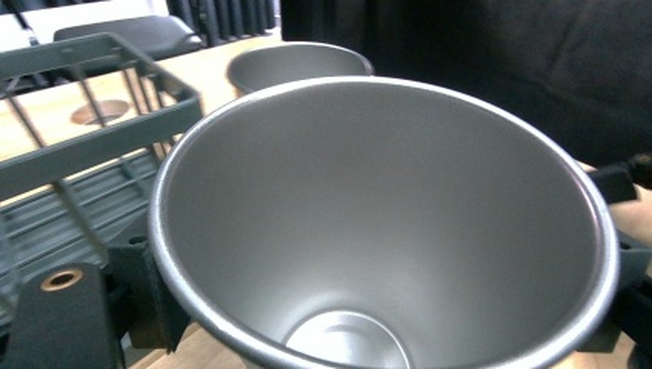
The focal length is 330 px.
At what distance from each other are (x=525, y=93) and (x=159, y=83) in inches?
42.72

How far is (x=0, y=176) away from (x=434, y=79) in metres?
1.296

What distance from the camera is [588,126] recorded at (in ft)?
2.922

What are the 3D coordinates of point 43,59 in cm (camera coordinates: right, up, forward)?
(-12.2, 5.4, 14.3)

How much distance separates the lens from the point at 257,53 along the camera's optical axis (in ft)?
0.647

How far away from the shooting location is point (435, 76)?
120.8cm

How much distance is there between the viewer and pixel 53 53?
0.144 m

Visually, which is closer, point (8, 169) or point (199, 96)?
point (8, 169)

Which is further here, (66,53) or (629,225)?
(629,225)

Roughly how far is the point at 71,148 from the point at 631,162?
0.272 m

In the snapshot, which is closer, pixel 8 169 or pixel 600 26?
pixel 8 169

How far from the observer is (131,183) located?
0.173m

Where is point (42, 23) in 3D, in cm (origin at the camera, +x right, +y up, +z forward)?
(-109.2, 62.0, 127.7)

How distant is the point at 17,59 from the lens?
0.452ft

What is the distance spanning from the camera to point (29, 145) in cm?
26.5

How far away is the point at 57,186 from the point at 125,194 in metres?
0.079

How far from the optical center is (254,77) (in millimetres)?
200
